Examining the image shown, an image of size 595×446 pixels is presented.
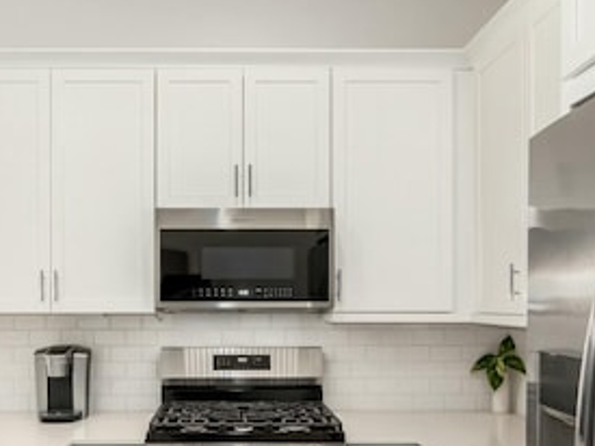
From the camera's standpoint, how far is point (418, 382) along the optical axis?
139 inches

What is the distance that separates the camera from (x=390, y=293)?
325 centimetres

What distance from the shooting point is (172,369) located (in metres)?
3.37

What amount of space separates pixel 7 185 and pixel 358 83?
58.8 inches

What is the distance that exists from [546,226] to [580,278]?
190mm

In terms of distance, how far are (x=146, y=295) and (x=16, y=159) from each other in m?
0.77

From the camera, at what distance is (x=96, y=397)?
3379 mm

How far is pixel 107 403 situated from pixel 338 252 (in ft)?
4.07

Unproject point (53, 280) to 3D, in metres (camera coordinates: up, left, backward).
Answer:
(-0.24, 1.01, -3.10)

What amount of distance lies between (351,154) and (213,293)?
31.8 inches

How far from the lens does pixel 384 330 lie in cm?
354

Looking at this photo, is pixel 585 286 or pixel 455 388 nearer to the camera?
pixel 585 286

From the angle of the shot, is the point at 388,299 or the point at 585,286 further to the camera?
the point at 388,299

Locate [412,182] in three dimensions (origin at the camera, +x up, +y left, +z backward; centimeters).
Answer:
(15, -46, -329)

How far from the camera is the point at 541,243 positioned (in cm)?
158

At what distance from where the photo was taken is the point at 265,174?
322 cm

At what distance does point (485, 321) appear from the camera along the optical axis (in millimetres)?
3033

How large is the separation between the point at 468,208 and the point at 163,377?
58.3 inches

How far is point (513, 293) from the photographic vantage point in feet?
9.01

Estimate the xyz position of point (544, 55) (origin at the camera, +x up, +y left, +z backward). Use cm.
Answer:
(49, -73, -249)

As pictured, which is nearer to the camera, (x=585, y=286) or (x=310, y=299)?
(x=585, y=286)
